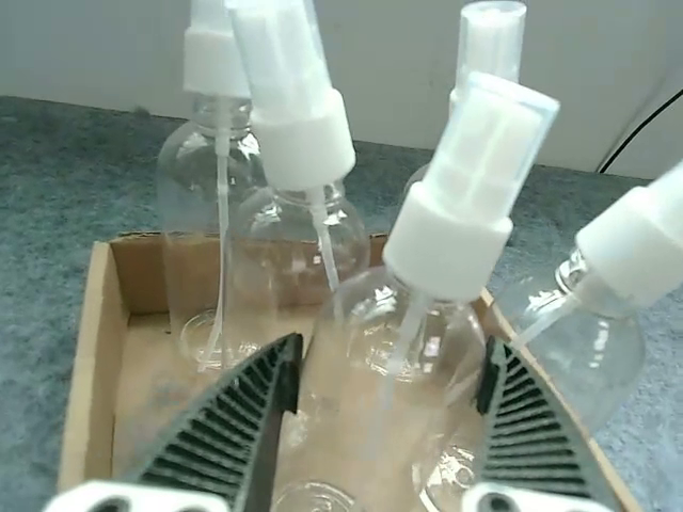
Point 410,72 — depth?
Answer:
The camera is 14.7 inches from point 410,72.
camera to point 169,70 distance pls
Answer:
Estimated at 13.6 inches.
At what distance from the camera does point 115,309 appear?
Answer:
The depth is 7.2 inches.
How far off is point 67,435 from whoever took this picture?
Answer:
4.9 inches or so.
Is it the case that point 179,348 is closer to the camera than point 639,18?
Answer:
Yes
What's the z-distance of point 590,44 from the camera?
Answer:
That's 15.0 inches.
